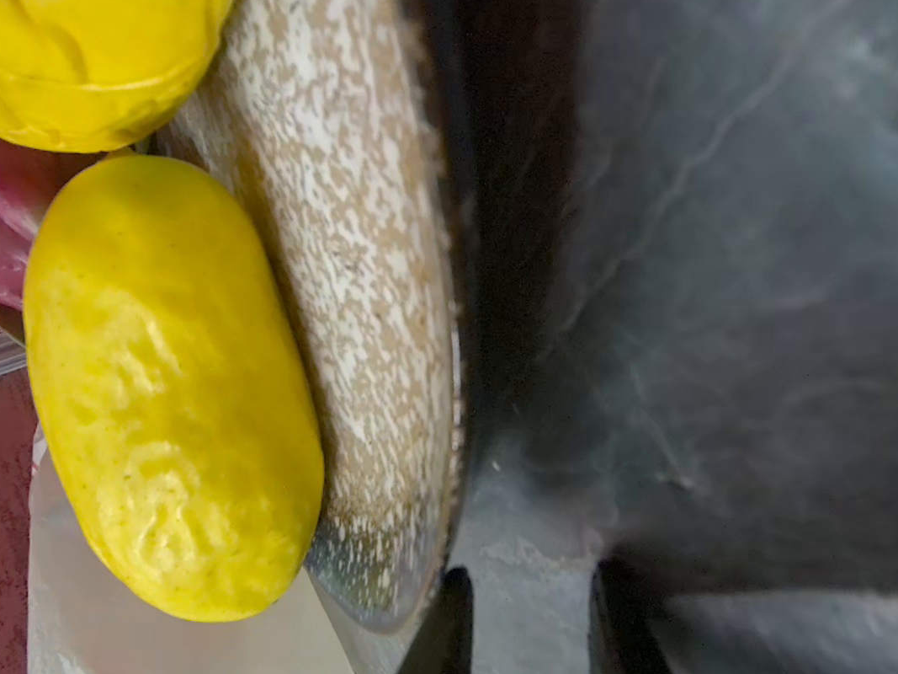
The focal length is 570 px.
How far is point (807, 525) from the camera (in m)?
0.06
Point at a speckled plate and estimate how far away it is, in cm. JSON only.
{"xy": [322, 121], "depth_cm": 8.5}
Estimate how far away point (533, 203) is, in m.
0.08
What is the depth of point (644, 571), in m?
0.09
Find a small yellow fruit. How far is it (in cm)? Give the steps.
Pixel: (165, 364)
Edge pixels: (44, 432), (296, 348)
Size in pixels = √((296 − 44)² + (432 − 348)²) = 266 px
Actual size ≈ 5.3 cm
Distance = focal length × actual size / size in pixels = 570 × 5.3 / 266 = 11.4 cm
